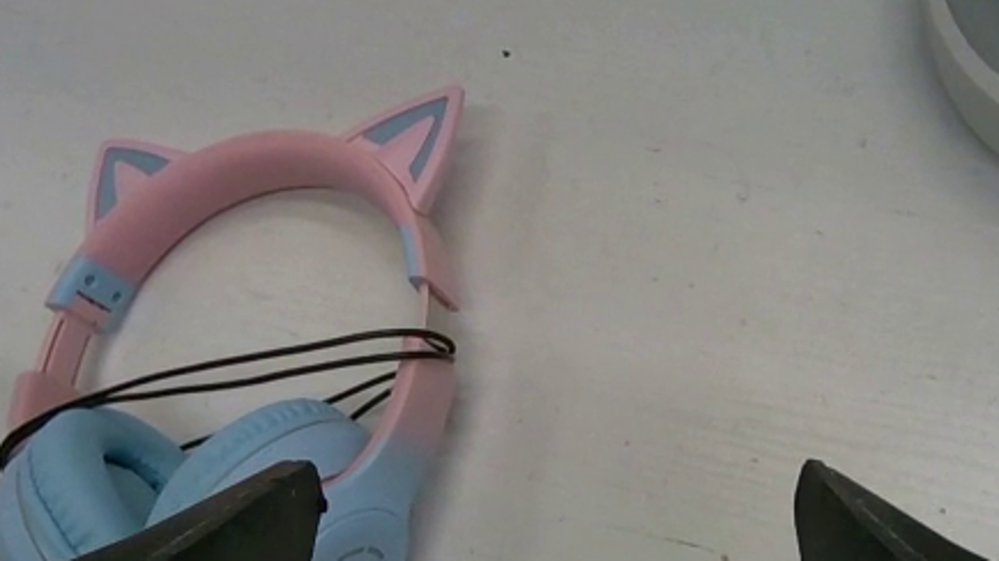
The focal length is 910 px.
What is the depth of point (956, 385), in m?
0.302
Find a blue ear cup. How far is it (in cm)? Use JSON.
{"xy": [77, 490], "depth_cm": 27.9}
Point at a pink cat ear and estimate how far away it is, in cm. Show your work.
Position in the image: (410, 139)
Edge pixels: (390, 171), (462, 103)
Size in pixels = √((462 - 390)² + (171 - 103)²) = 99 px
Physical size ≈ 3.6 cm
Depth = focal length × physical size / size in pixels = 910 × 3.6 / 99 = 33.1 cm
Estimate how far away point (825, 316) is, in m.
0.318
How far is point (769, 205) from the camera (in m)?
0.332
